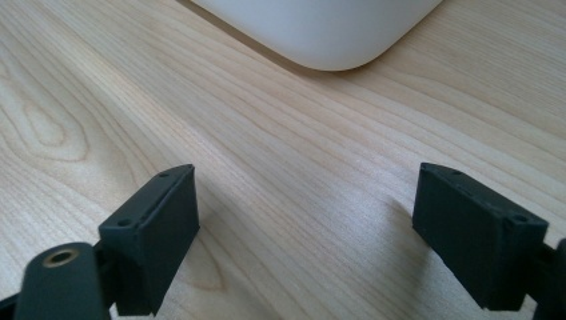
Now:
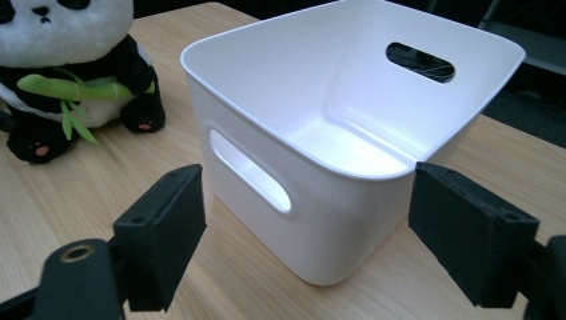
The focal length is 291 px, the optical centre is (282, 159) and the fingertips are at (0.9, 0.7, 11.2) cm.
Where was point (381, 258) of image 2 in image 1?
[428, 35]
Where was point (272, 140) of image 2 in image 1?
out of view
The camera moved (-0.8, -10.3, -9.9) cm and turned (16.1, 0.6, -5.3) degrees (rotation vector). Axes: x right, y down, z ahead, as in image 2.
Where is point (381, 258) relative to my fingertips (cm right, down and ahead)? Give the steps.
In image 1: (428, 35)
Lens distortion: small
Without the rotation = (428, 35) rotated by (-16.1, -0.6, 5.3) degrees = (421, 136)
Shift in y = 136 - 258 = -122 px
Pixels from centre = 136 - 159 = -23 px
Depth = (focal length · move down - pixels from centre · move ahead) / shift = (291 · (-10.3) - (-23) · (-9.9)) / (-122) = (-2997.3 - 227.7) / (-122) = -3225 / (-122) = 26.4 cm
Right of the camera = (x - centre x) · depth / focal length = (381 - 282) · 26.4 / 291 = 9.0 cm
Down from the camera = (y - centre y) · depth / focal length = (258 - 159) · 26.4 / 291 = 9.0 cm
From the fingertips = (right, down, depth) - fingertips = (9.0, 9.0, 26.4) - (0.9, 0.7, 11.2) = (8.1, 8.3, 15.2) cm
Between the fingers? no
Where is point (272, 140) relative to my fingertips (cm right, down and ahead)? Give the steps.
In image 1: out of view, so can't triangulate
Depth ≈ 16.2 cm
Right of the camera = (x - centre x) · depth / focal length = (272 - 282) · 16.2 / 291 = -0.6 cm
Down from the camera = (y - centre y) · depth / focal length = (140 - 159) · 16.2 / 291 = -1.1 cm
From the fingertips = (right, down, depth) - fingertips = (-0.6, -1.1, 16.2) - (0.9, 0.7, 11.2) = (-1.5, -1.8, 5.0) cm
Between the fingers? no
